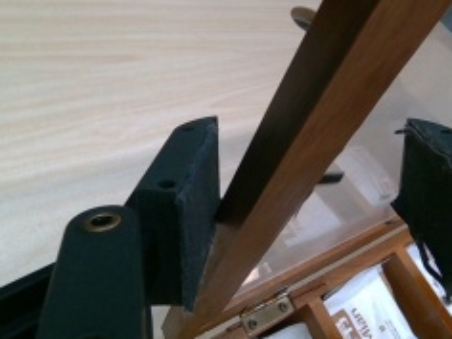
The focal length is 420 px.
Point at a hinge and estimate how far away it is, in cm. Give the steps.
Location: (271, 311)
Edge pixels: (244, 325), (290, 301)
Apparent size = √((290 - 244)² + (325 - 301)²) = 52 px
Actual size ≈ 2.3 cm
Distance = focal length · actual size / apparent size = 420 · 2.3 / 52 = 18.6 cm
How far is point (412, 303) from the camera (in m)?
0.215
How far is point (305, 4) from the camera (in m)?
0.463
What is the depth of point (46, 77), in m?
0.262
